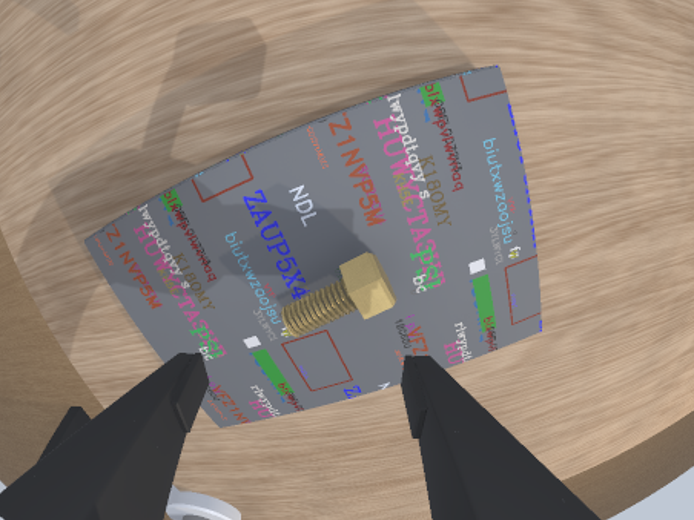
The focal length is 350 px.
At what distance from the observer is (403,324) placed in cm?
17.5

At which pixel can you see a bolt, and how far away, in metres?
(338, 301), 0.147 metres

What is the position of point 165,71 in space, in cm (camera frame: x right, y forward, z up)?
(-8.9, 13.9, 9.3)

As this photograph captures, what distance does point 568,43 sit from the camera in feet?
0.448

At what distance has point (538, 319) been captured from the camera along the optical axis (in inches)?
7.07

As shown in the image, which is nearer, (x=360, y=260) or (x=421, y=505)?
(x=360, y=260)

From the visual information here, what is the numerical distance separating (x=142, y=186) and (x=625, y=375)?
16.34 inches

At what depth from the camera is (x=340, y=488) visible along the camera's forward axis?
0.951 feet

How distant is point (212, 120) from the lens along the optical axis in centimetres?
15.2

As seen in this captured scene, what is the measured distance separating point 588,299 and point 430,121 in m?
0.177

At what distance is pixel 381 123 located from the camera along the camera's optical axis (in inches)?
5.26

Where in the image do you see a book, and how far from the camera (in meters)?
(320, 212), 0.149 meters

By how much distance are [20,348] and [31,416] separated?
650 millimetres

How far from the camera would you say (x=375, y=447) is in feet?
0.851

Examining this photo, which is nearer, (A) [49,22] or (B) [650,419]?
(A) [49,22]

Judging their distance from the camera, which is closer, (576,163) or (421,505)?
(576,163)

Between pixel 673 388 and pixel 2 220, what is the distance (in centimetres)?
68.4

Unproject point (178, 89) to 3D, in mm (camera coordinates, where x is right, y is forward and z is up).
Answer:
(-82, 143, 84)

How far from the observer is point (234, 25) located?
13.2 centimetres
